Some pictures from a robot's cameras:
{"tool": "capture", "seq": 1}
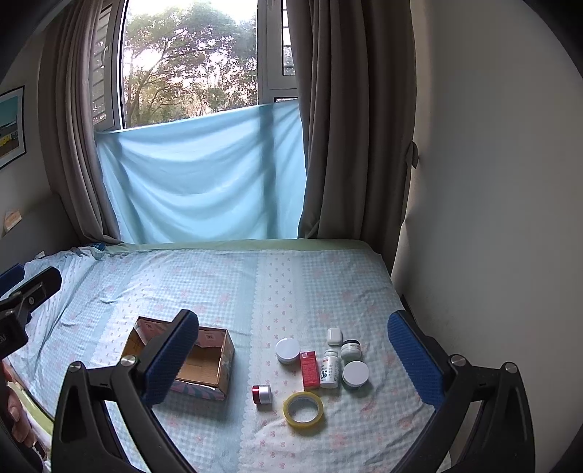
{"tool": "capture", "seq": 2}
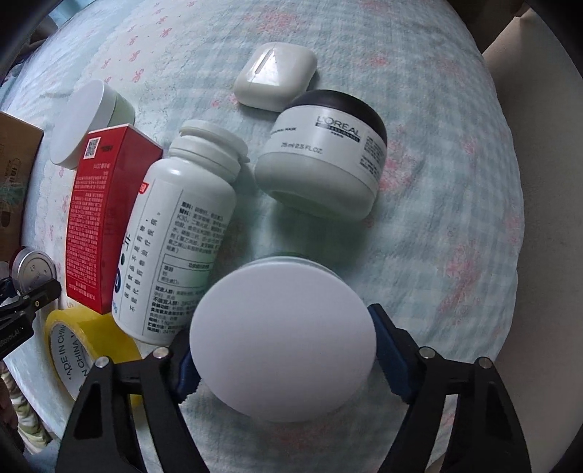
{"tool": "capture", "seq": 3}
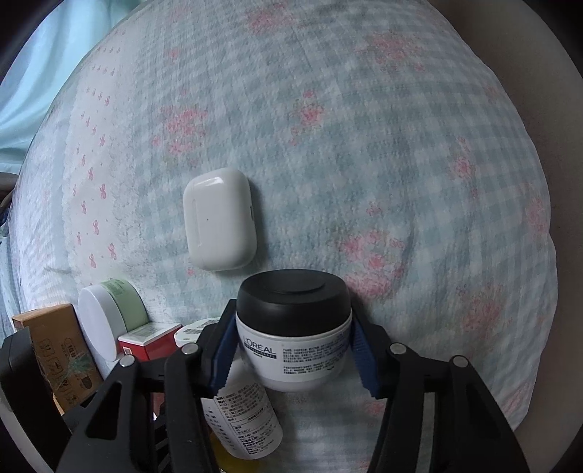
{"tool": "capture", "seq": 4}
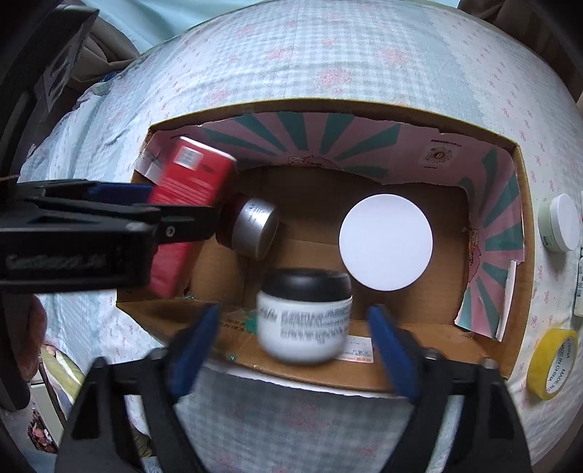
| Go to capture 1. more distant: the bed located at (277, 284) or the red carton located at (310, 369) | the bed |
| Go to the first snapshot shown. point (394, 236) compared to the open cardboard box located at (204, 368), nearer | the open cardboard box located at (204, 368) |
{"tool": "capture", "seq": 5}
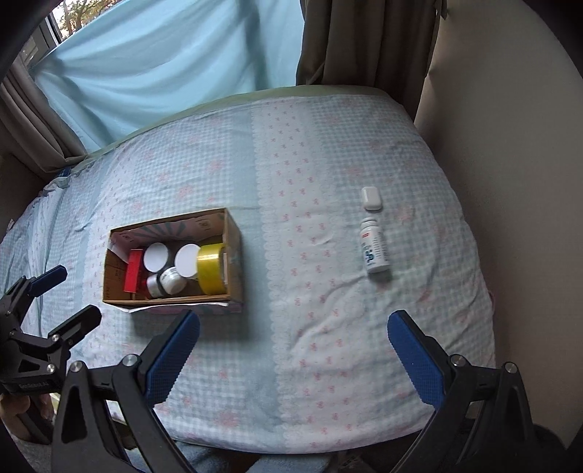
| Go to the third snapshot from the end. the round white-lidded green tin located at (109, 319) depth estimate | 12 cm |
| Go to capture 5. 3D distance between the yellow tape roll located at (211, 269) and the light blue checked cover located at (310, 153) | 37 cm |
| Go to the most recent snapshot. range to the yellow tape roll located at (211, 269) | 36 cm |
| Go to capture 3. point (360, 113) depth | 11 cm |
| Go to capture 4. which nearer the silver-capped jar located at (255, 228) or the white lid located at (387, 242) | the white lid |
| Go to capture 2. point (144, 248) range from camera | 8 cm |
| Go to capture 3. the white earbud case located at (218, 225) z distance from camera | 11 cm |
